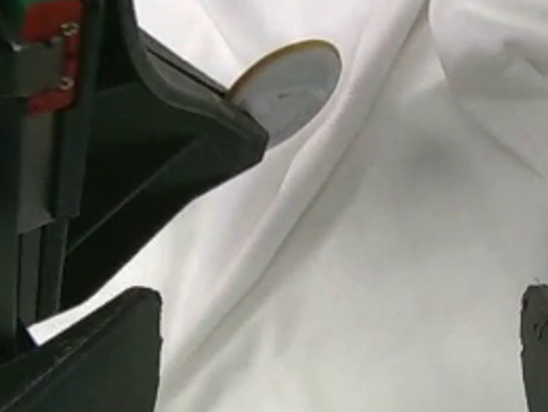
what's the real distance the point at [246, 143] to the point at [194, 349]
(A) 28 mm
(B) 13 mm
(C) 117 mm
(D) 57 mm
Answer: (C)
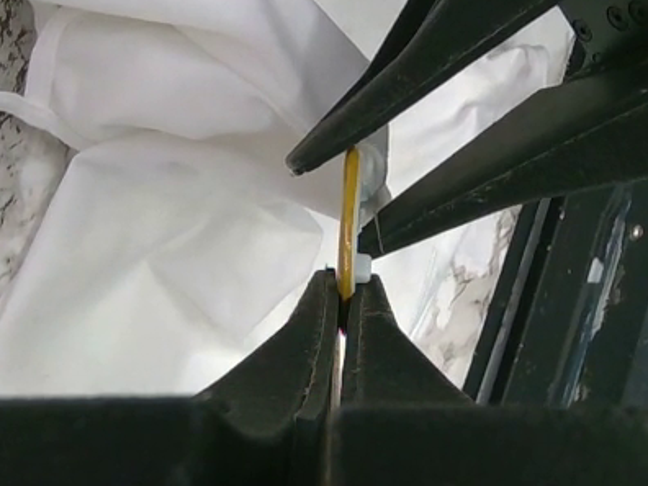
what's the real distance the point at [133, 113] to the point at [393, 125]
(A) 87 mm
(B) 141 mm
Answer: (B)
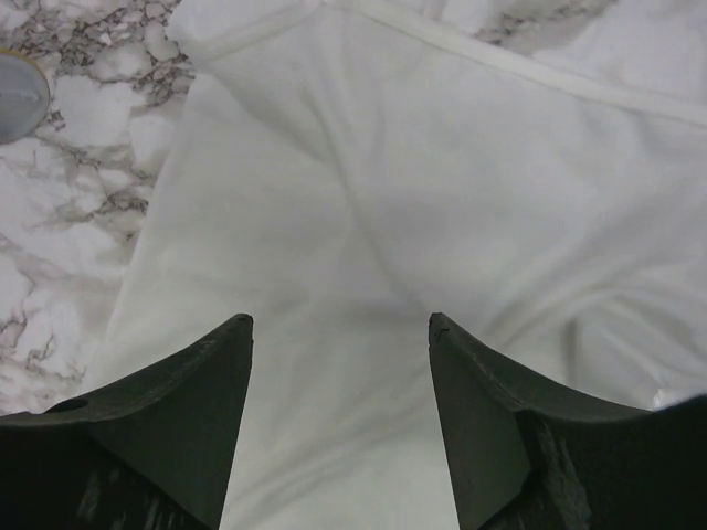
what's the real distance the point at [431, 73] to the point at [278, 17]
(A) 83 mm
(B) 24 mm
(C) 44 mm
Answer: (A)
